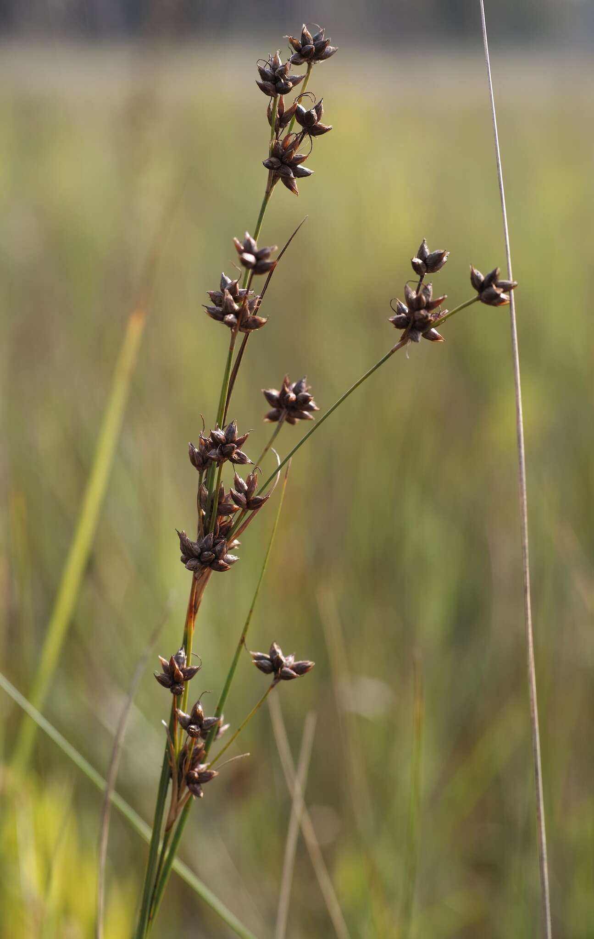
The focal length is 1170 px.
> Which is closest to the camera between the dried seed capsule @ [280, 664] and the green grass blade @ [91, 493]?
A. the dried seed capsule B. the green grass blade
A
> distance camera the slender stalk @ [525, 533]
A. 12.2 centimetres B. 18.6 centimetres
B
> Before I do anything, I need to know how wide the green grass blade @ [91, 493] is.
0.4 centimetres.
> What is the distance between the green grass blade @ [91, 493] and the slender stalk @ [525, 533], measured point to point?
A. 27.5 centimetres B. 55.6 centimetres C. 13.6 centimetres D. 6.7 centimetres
C
